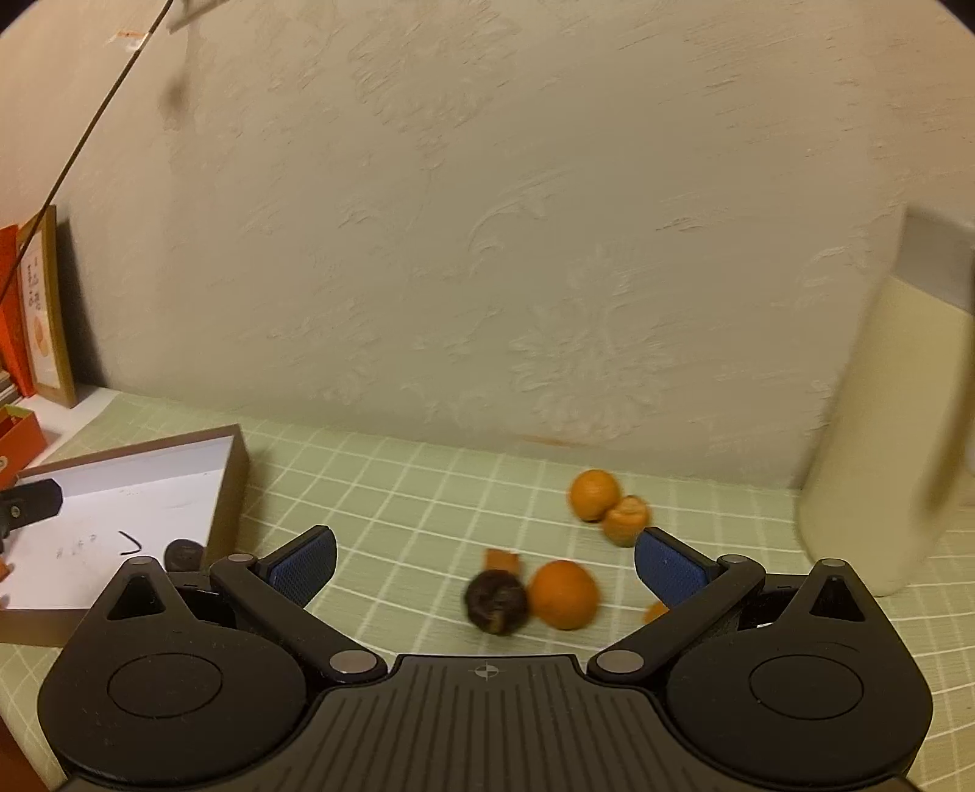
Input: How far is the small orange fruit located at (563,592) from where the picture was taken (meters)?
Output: ~0.238m
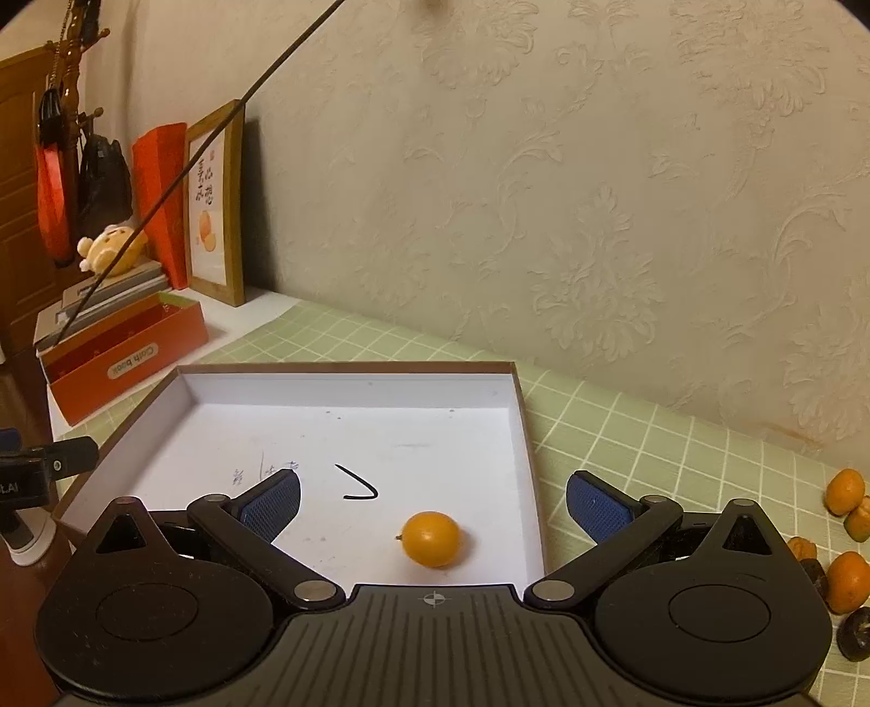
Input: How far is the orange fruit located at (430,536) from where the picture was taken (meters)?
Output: ~0.211m
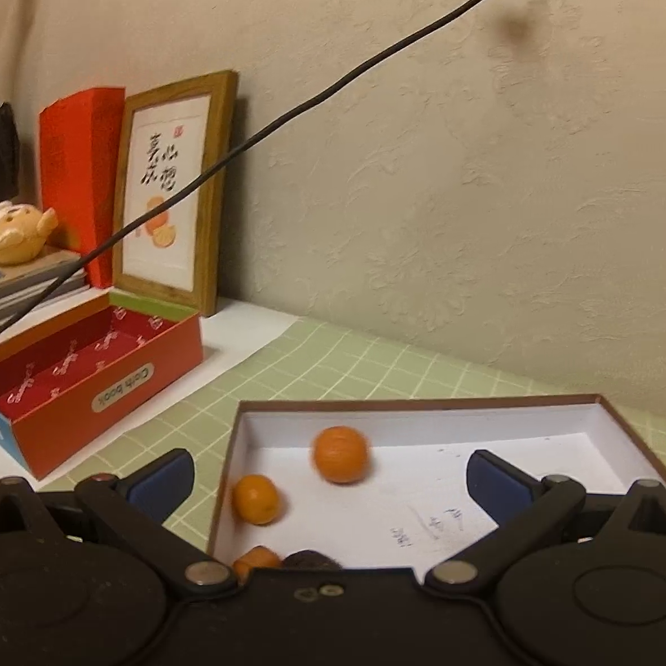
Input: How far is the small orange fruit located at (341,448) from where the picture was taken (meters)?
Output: ~0.289m
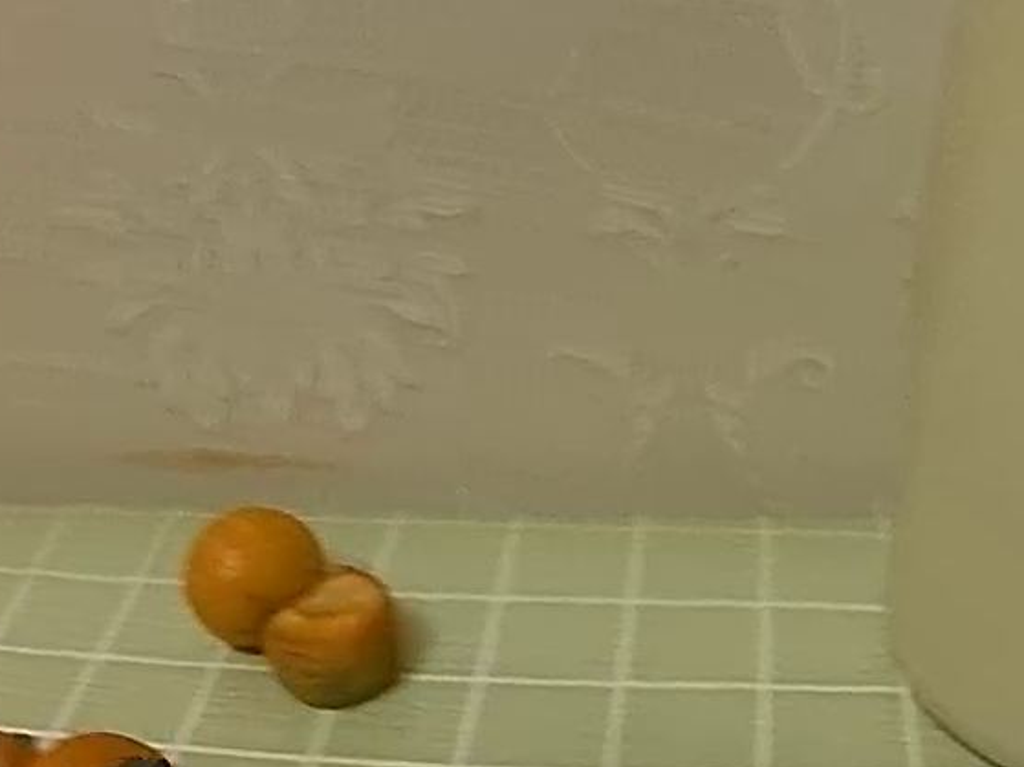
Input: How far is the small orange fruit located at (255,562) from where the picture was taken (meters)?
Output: ~0.353m
